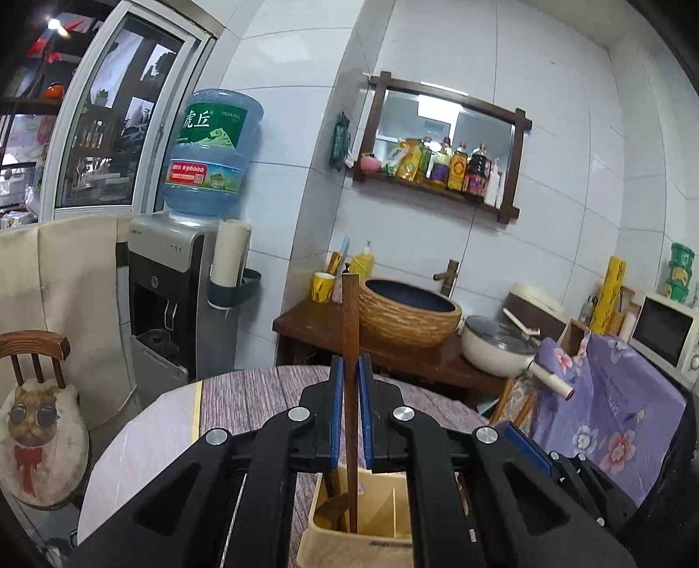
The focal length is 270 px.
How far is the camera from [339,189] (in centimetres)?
110.0

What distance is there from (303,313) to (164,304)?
18.57 inches

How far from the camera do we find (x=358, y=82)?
84.9 cm

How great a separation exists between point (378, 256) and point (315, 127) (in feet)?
2.011

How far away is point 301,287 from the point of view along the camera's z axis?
986 millimetres

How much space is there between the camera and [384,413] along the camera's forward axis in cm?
8.0

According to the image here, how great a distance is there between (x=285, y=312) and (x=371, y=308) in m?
0.293

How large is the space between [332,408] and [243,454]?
32mm

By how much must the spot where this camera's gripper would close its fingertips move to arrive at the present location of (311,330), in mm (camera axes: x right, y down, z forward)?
(-119, 79, 683)

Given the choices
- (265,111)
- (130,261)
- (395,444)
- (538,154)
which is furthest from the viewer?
(538,154)

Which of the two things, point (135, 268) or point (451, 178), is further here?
point (451, 178)

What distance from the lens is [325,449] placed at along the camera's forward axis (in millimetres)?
65

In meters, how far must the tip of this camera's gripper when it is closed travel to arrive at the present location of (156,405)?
0.410

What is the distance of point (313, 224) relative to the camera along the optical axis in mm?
931

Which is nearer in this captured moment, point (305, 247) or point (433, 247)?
point (305, 247)

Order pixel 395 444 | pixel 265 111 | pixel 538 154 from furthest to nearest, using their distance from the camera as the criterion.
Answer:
pixel 538 154
pixel 265 111
pixel 395 444

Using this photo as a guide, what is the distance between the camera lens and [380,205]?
1.112 metres

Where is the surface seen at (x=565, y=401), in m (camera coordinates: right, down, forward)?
(0.685, 0.344, 0.595)

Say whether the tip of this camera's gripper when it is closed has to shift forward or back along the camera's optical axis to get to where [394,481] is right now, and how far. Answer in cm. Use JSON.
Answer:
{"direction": "forward", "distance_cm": 6.5}

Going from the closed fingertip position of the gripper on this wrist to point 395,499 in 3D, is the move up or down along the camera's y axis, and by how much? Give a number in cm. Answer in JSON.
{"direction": "down", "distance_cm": 16.2}

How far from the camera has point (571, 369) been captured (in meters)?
0.637

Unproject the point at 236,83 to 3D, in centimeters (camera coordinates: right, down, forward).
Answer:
(-43.3, -80.0, 71.6)

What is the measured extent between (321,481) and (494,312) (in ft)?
3.790

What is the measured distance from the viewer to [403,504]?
0.198 meters

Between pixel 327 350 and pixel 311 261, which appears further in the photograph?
pixel 311 261

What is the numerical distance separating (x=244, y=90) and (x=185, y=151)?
15.89 inches

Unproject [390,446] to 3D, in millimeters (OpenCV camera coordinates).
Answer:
(11, 43, 67)
